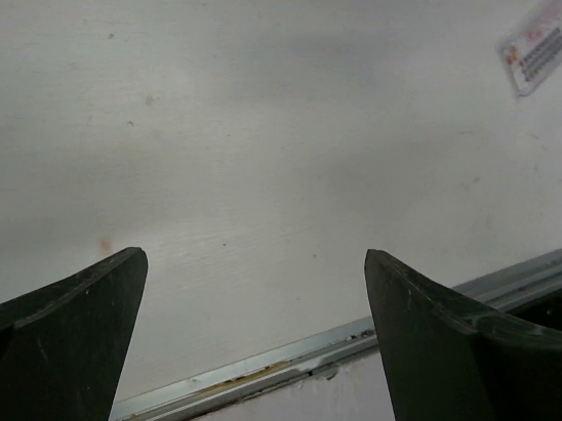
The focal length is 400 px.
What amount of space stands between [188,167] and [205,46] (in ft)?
0.281

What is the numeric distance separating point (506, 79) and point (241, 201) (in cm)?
31.8

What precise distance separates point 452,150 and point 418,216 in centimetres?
7.6

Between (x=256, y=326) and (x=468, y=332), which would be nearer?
(x=468, y=332)

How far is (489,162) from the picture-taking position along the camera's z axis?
42.6cm

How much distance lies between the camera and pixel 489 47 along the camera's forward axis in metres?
0.408

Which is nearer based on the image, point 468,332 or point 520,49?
point 468,332

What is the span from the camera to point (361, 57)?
0.340m

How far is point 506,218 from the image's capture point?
44.6 centimetres

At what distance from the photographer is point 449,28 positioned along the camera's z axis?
0.382 m

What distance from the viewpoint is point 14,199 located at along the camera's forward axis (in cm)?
23.7

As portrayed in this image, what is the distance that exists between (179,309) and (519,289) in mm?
395

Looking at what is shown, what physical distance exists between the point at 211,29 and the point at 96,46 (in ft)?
0.257

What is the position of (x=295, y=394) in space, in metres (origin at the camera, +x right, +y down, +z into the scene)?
(0.013, 0.157, 0.341)

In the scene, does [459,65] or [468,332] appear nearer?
[468,332]

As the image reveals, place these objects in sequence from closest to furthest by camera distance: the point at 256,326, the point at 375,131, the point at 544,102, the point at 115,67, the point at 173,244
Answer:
the point at 115,67 < the point at 173,244 < the point at 256,326 < the point at 375,131 < the point at 544,102

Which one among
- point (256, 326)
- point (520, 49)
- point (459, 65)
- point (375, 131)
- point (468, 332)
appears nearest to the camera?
point (468, 332)

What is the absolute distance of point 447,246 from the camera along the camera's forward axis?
0.409 meters

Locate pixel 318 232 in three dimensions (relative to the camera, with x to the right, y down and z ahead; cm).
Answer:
(3.1, 1.8, 33.8)

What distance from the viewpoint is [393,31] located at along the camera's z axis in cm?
35.2

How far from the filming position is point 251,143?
30.3 centimetres

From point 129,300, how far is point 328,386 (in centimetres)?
27.3

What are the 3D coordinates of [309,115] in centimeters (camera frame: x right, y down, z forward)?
(2.2, -7.6, 32.2)
